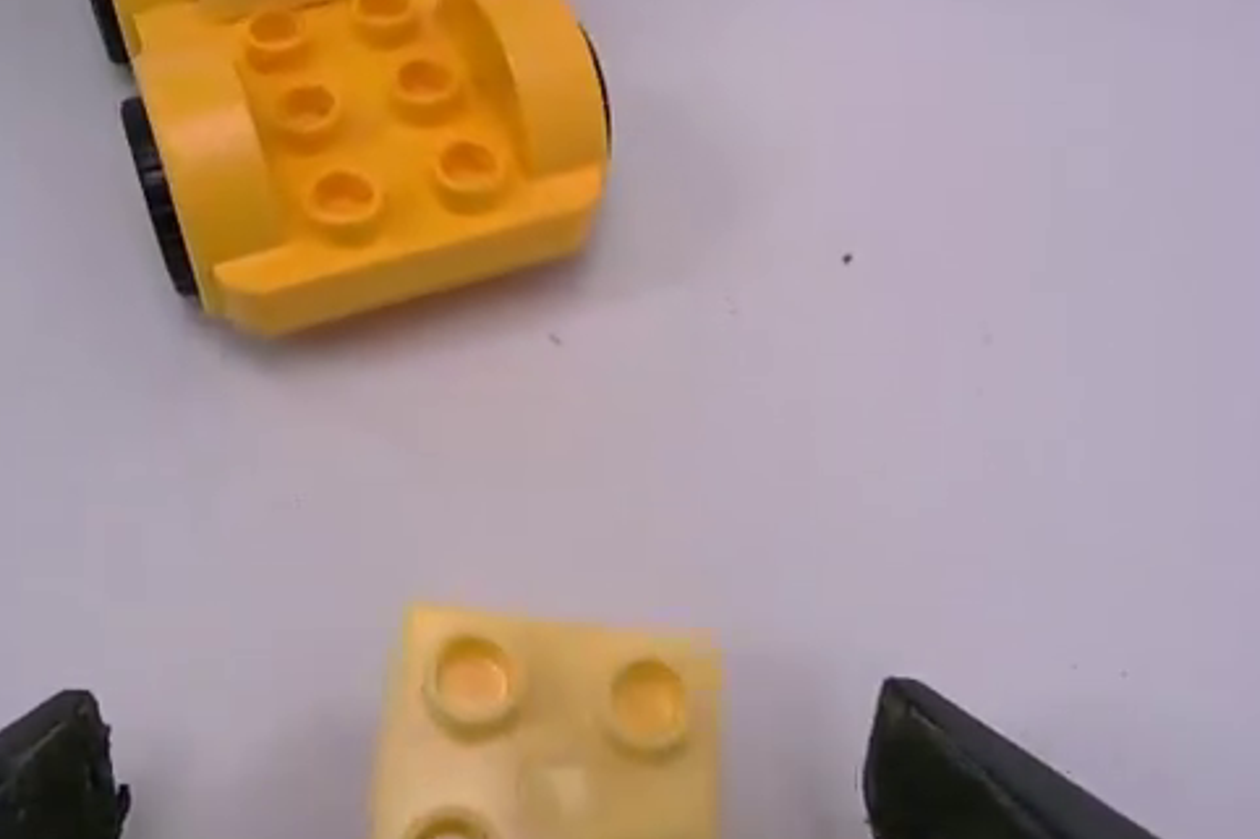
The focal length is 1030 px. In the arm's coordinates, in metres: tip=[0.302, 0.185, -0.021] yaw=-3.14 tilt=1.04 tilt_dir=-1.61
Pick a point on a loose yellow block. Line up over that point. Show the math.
Loose yellow block: pixel (547, 785)
Going straight down, the gripper lands at: (491, 743)
Offset right in the image: about 0.004 m
Offset up in the image: about -0.004 m
Image right, in the arm's axes = (cos(yaw), sin(yaw)) = (cos(-3.14), sin(-3.14)) = (-1.000, -0.002)
Image up, in the arm's axes = (-sin(yaw), cos(yaw)) = (0.002, -1.000)
Move = offset right * image right + offset up * image up = 0.004 * (-1.000, -0.002) + (-0.004) * (0.002, -1.000) = (-0.004, 0.004) m
New position = tip + move = (0.302, 0.185) + (-0.004, 0.004) = (0.298, 0.189) m
Length of the move = sqrt((-0.004)^2 + 0.004^2) = 0.006 m
Lined up before the move (within 0.02 m)? 0.006 < 0.02, so yes
